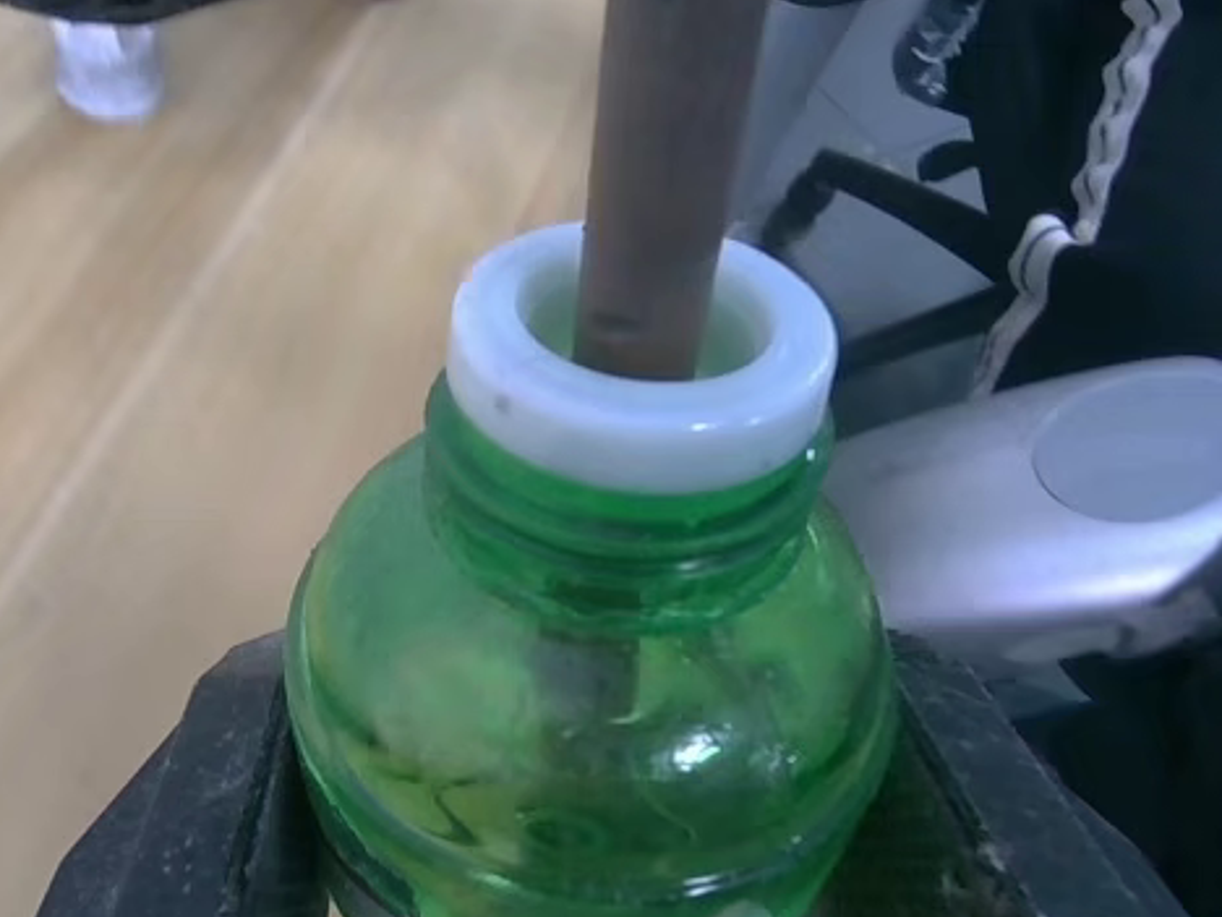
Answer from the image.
- Taking x as the pixel column, increasing rightward, which object would argmax over x return: the small white cap at pixel (110, 77) or the round translucent green bottle at pixel (591, 693)?
- the round translucent green bottle
- To hold on to the small white cap at pixel (110, 77) with a single half-width crop, which side should I cut away, left or right?
- right
- In the OpenGL convention, where the camera looks down the negative z axis, which object has a z value nearer to zero, the small white cap at pixel (110, 77) or the round translucent green bottle at pixel (591, 693)?
- the round translucent green bottle
